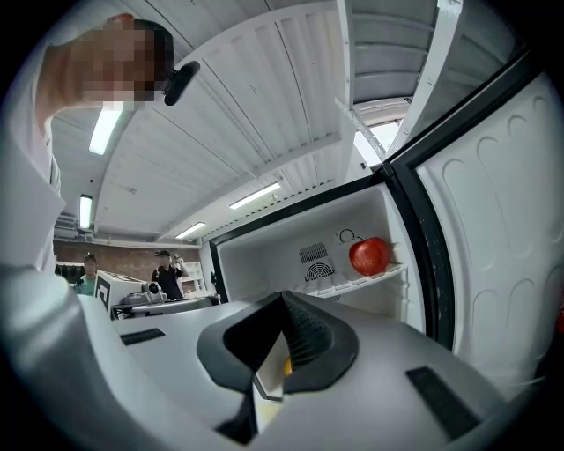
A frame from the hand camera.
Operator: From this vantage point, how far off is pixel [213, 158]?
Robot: Approx. 1756 mm.
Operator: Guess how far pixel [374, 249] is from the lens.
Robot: Approx. 210 mm.
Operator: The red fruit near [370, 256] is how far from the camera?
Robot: Approx. 209 mm.
